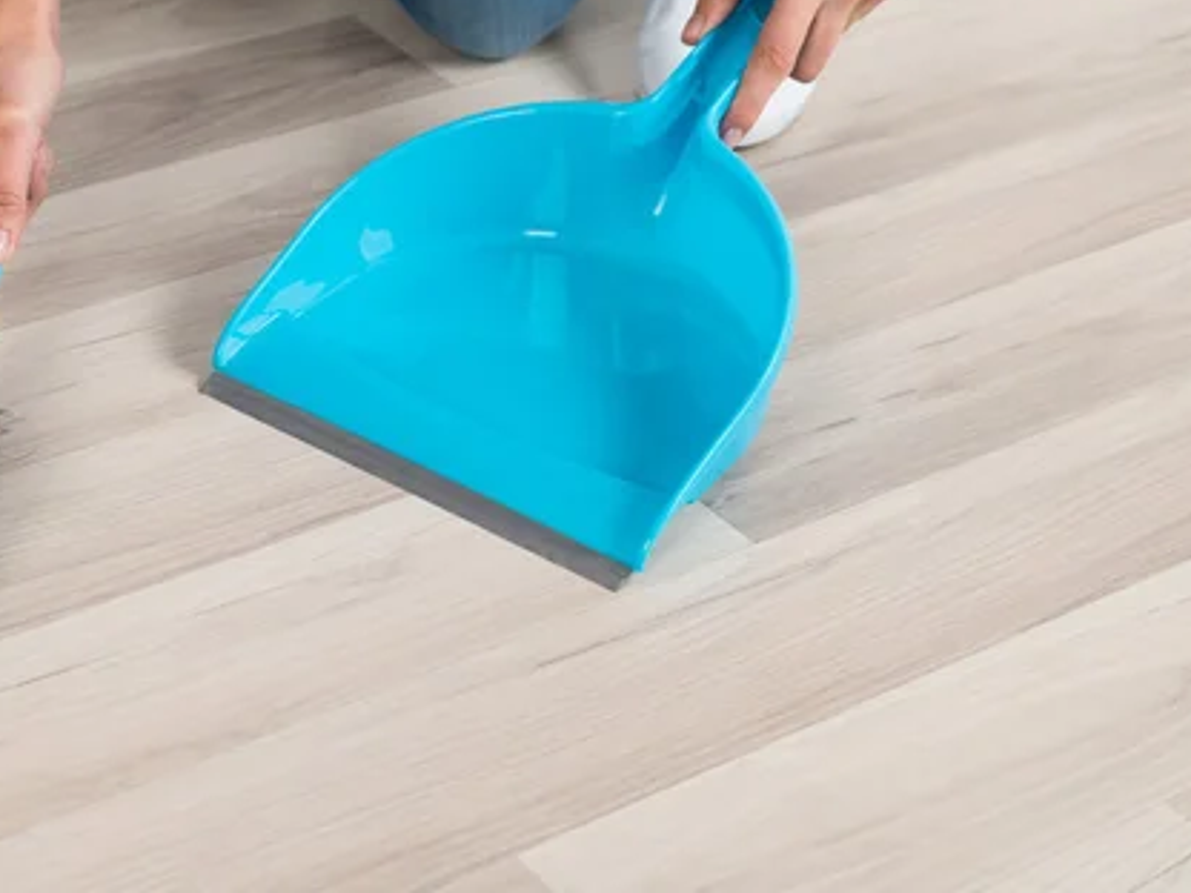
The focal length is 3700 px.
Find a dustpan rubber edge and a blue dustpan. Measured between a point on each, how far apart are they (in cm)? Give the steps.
Dustpan rubber edge: pixel (416, 482), depth ≈ 167.4 cm
Blue dustpan: pixel (536, 316), depth ≈ 174.9 cm
Offset across the image ≈ 9.5 cm
Depth offset = 174.9 − 167.4 = 7.5 cm
Distance = √(offset across the image² + depth offset²) = √(9.5² + 7.5²) = 12.1 cm
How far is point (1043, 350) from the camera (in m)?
1.800
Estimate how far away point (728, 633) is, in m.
1.610
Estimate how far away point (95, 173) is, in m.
1.927
